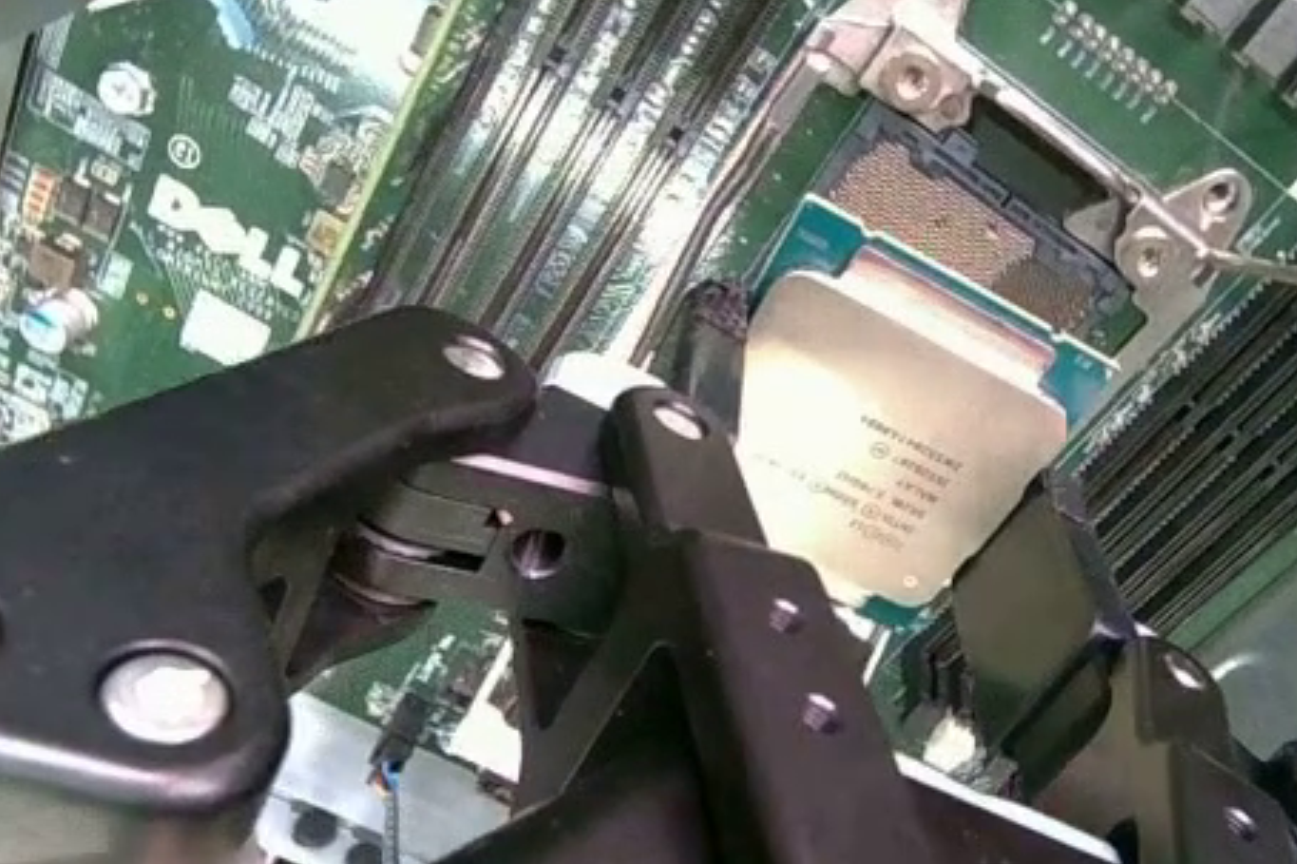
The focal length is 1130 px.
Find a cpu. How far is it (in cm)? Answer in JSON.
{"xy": [902, 454], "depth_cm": 15.0}
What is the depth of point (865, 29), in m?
0.162
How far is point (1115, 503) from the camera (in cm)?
20.5
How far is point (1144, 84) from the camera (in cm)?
16.6
